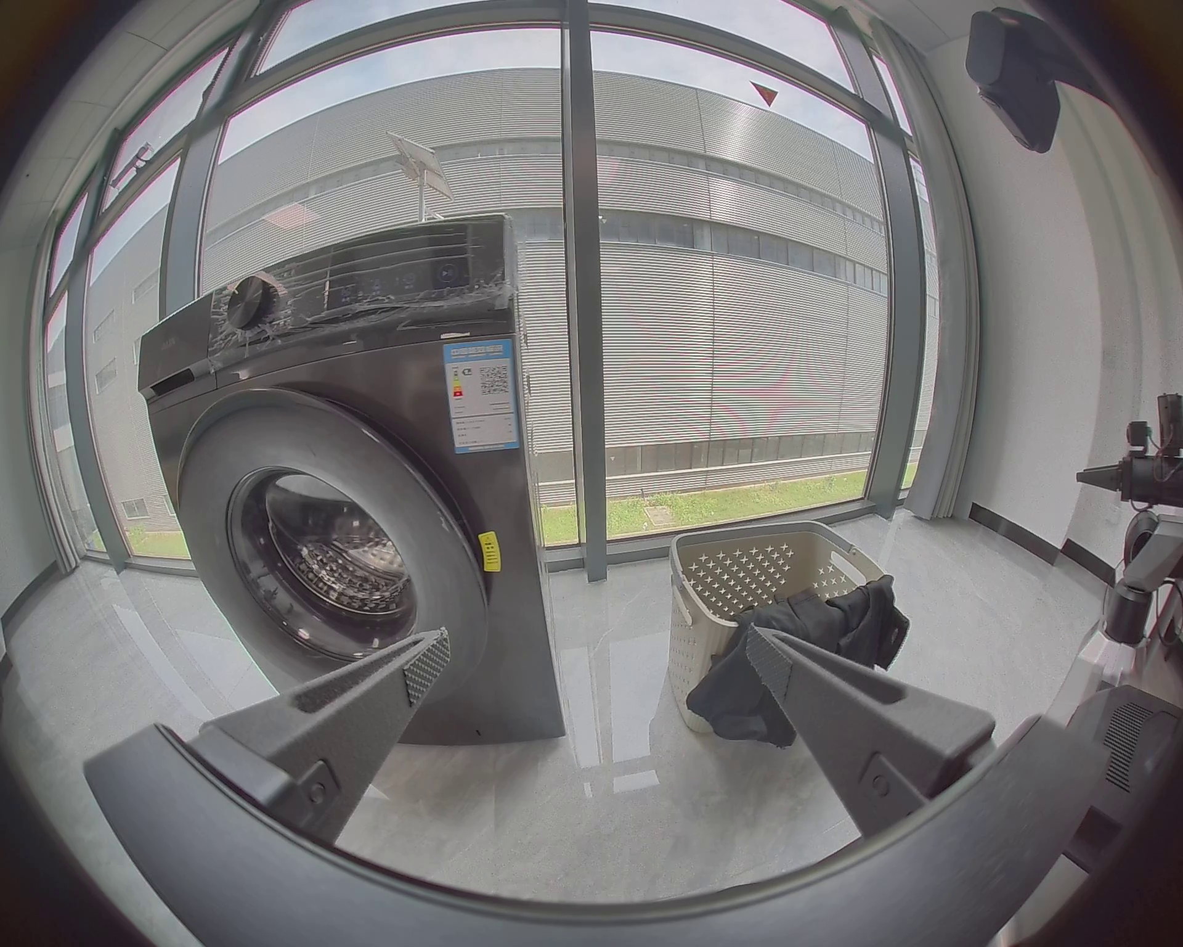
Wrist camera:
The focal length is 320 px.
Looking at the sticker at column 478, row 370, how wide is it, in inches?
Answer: 2.7 in
